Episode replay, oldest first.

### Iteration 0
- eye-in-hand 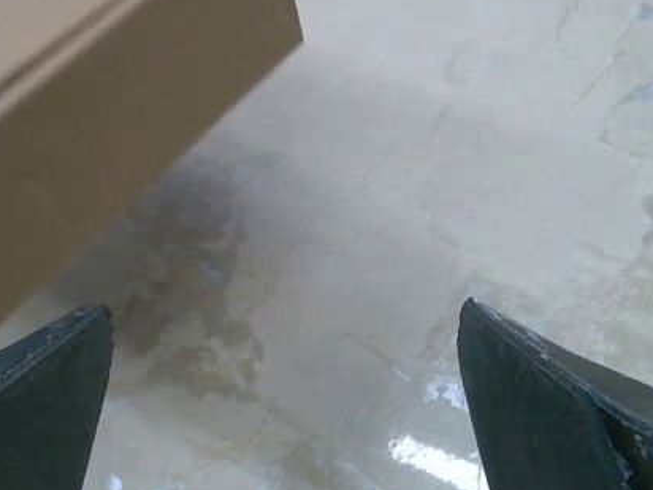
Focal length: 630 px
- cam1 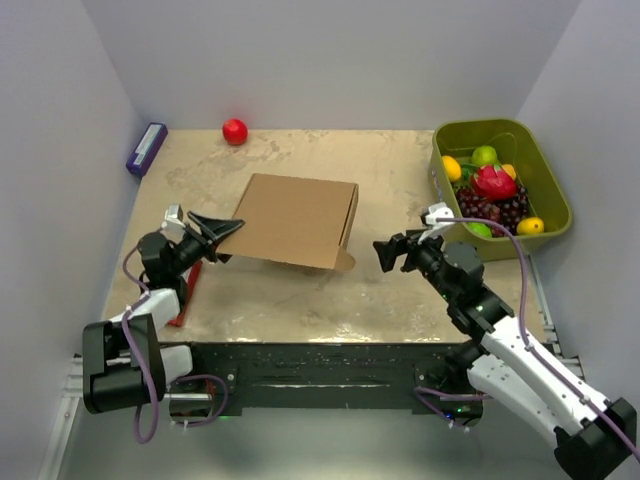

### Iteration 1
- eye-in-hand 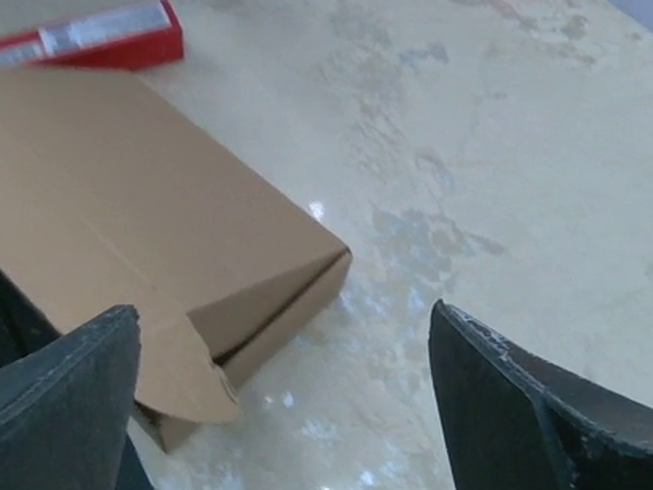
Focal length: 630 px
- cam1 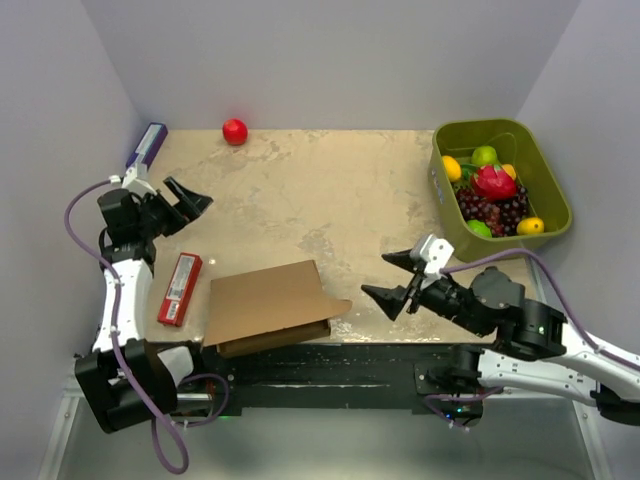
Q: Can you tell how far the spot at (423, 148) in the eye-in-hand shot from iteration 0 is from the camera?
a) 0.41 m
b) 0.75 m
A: a) 0.41 m
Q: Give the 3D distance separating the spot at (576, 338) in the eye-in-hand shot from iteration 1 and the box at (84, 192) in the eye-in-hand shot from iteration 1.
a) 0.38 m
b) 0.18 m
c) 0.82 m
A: a) 0.38 m
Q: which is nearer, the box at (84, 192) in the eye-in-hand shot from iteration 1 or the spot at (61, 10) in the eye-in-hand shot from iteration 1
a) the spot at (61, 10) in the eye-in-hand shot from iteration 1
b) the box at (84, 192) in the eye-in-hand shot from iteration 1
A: b) the box at (84, 192) in the eye-in-hand shot from iteration 1
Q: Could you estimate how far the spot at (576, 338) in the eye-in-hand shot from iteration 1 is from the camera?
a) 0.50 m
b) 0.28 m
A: a) 0.50 m
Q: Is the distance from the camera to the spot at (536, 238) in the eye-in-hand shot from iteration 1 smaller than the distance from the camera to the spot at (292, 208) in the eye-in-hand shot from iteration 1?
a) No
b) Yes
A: a) No
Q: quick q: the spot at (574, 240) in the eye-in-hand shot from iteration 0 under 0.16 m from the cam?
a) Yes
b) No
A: b) No
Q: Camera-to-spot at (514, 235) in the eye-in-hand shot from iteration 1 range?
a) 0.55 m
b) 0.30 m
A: a) 0.55 m
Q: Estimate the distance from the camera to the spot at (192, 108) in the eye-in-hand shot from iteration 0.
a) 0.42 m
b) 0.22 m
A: b) 0.22 m
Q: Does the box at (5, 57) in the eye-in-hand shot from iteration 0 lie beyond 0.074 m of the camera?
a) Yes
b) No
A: a) Yes
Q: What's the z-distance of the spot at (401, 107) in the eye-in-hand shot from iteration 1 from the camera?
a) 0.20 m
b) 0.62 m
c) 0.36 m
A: b) 0.62 m
